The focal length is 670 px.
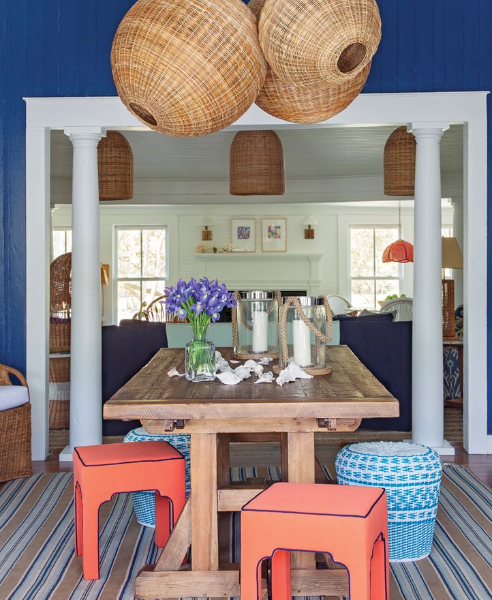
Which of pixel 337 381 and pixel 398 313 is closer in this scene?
pixel 337 381

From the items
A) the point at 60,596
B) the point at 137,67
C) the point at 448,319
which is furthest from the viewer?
the point at 448,319

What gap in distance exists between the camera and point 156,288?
11.7 metres

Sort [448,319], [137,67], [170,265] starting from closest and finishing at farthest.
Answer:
[137,67] < [448,319] < [170,265]

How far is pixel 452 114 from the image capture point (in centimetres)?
452

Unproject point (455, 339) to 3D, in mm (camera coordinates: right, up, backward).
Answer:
(1962, -367, -6308)

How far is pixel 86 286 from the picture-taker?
178 inches

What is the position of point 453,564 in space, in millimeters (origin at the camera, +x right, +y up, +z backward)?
(870, -1110, -2832)

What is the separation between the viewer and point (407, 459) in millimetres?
2859

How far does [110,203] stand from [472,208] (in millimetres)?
7074

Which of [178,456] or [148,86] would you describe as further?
[178,456]

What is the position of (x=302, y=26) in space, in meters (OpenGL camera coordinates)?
(0.12, 0.59, -1.45)

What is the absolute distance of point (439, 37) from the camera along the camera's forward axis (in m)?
4.56

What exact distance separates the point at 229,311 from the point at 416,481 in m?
5.87

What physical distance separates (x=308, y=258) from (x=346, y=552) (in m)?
9.66

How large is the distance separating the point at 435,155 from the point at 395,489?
2.56 meters

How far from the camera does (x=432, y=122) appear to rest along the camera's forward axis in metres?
4.52

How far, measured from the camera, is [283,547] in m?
2.11

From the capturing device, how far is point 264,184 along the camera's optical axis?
5570 mm

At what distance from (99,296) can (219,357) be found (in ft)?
5.80

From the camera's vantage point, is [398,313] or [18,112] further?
[398,313]

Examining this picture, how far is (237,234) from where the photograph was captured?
11.6 m

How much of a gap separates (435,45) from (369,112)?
65 centimetres
